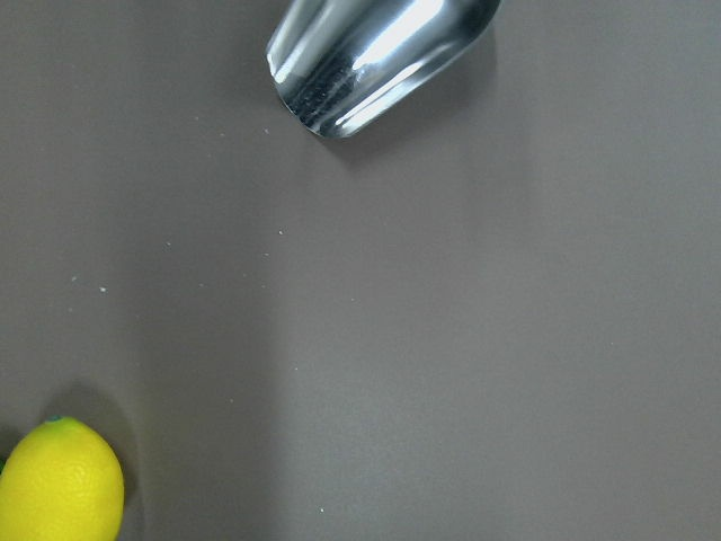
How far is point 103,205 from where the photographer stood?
0.33 metres

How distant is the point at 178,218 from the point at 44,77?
12.0cm

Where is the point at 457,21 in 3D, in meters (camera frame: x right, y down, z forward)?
(0.053, -0.136, 0.287)

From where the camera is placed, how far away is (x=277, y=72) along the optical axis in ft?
0.99

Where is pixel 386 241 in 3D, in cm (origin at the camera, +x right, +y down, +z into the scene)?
(1.6, -1.7, 32.5)

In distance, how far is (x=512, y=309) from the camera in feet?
1.07

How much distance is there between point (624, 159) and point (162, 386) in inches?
12.70

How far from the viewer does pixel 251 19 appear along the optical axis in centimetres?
31.9

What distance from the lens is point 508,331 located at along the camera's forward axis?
328 mm

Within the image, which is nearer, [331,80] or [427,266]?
[331,80]

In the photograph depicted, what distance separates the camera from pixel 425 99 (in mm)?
319

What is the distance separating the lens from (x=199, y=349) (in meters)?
0.33

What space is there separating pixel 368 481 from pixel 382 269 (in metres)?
0.14

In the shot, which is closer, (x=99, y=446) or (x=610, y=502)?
(x=99, y=446)

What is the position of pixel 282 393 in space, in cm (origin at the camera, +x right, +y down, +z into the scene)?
(-5.1, 8.0, 33.4)

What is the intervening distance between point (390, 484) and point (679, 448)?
7.33 inches

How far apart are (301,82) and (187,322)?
16.4 centimetres

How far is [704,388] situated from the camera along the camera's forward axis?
32.8 cm

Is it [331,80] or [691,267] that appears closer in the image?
[331,80]

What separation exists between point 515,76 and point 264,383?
9.73 inches

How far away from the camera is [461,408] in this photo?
1.090 feet
